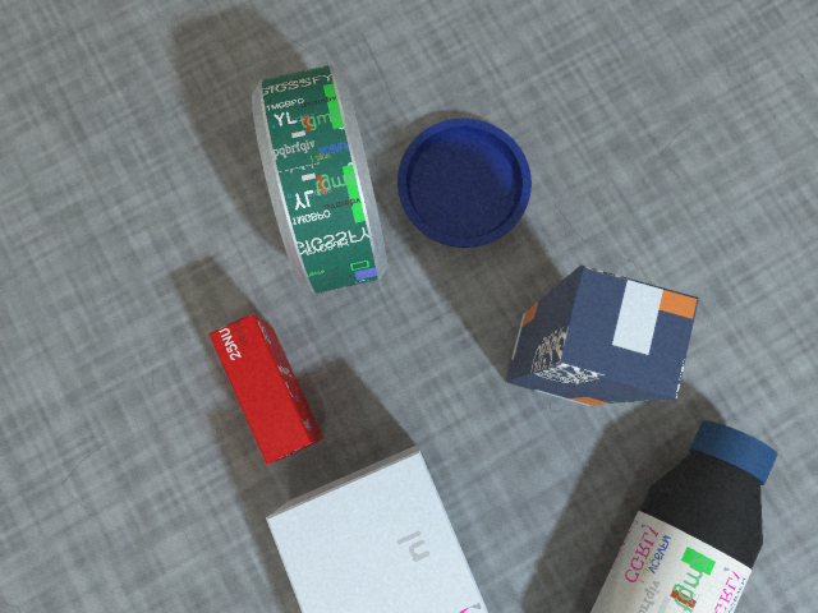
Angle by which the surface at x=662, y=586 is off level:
30 deg
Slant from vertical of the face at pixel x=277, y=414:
90 deg
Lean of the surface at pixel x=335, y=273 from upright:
17 deg
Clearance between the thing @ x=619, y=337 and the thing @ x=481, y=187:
3 cm
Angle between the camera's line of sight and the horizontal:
81 deg
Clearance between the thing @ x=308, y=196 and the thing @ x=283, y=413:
2 cm
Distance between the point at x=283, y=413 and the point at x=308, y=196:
8 cm
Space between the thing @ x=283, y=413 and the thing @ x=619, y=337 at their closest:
8 cm
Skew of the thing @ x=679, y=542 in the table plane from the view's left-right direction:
62 deg
